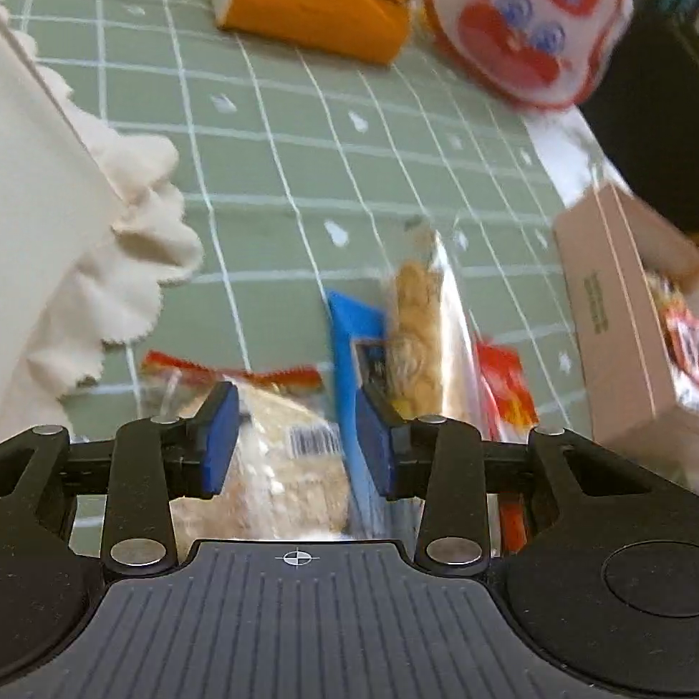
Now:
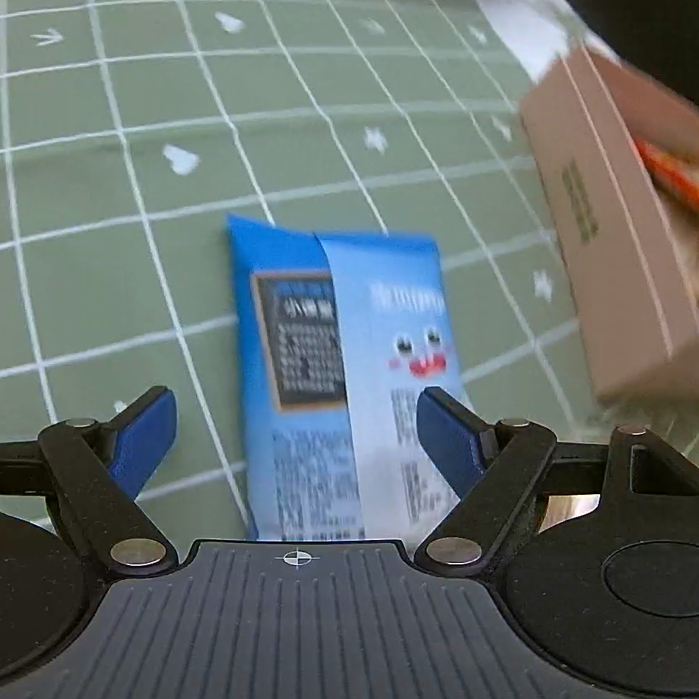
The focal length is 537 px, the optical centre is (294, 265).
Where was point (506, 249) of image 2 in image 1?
[542, 333]
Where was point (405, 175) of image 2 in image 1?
[479, 269]
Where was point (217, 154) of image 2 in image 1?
[360, 233]
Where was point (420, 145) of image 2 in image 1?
[488, 247]
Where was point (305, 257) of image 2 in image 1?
hidden
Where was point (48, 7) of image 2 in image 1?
[217, 73]
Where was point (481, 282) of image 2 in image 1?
[525, 355]
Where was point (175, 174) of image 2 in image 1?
[334, 245]
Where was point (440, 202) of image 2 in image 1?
[501, 292]
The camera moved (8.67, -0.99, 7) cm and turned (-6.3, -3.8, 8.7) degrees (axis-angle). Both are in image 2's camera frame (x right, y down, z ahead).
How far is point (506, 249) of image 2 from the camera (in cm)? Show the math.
Match in image 1: (542, 333)
Lens distortion: too large to triangulate
Depth by eye ≈ 25.6 cm
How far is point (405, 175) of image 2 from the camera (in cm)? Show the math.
Match in image 1: (479, 269)
Lens distortion: too large to triangulate
Depth by eye ≈ 26.1 cm
